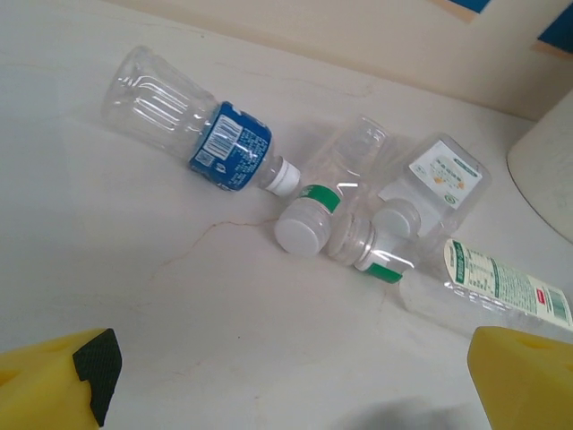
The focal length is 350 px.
A pointer held at the blue label at pixel (235, 143) should indicate the white label at pixel (474, 270). Which way in the image does it aim horizontally, left or right?
A: left B: right
-> B
Which direction, left or right as seen by the camera, moves the white label at pixel (474, 270) horizontally farther from the blue-labelled bottle at pixel (154, 103)?
A: left B: right
-> B
Measuring sideways from the blue-labelled bottle at pixel (154, 103), which edge of the frame, right or left, could a ruler reach only in the longest distance?
A: left B: right
-> B
With y measured upward from the image's bottom edge, is the y of the white label at pixel (474, 270) greater than the y of the blue-labelled bottle at pixel (154, 103)?
A: no B: yes
-> A
